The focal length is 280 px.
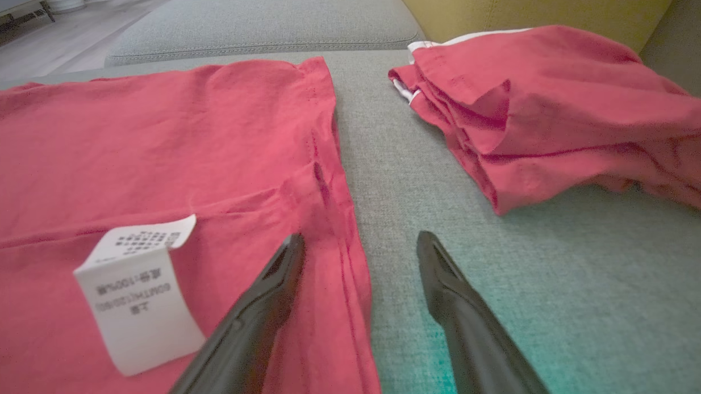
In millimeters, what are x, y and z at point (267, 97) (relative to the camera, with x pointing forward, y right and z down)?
(180, -52, -62)

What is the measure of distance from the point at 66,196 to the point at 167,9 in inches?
21.70

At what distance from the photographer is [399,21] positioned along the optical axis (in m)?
0.473

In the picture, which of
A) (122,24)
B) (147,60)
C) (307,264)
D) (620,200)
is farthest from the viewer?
(122,24)

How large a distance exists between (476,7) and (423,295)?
47.7cm

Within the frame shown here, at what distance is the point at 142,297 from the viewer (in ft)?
0.246

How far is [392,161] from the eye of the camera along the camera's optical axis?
5.79 inches

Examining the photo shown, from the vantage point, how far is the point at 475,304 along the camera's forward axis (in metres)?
0.071

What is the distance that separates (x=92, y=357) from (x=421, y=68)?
0.206m

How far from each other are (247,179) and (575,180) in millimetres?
137

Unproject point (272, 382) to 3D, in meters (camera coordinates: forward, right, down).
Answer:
(0.076, -0.022, 0.053)

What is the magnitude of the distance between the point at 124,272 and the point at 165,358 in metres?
0.028

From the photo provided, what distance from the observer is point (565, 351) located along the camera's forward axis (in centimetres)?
8.5

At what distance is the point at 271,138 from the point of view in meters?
0.155

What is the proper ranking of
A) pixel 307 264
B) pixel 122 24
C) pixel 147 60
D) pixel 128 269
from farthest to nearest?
pixel 122 24 → pixel 147 60 → pixel 307 264 → pixel 128 269

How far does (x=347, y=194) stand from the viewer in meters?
0.121

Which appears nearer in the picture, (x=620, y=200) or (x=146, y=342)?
(x=146, y=342)

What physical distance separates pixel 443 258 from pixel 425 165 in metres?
0.068

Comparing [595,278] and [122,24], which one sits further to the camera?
[122,24]

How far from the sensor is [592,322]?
9.1cm

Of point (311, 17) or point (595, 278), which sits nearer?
point (595, 278)

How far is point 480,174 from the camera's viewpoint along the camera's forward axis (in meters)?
0.136

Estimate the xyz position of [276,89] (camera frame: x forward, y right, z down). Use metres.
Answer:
(0.187, -0.048, -0.069)
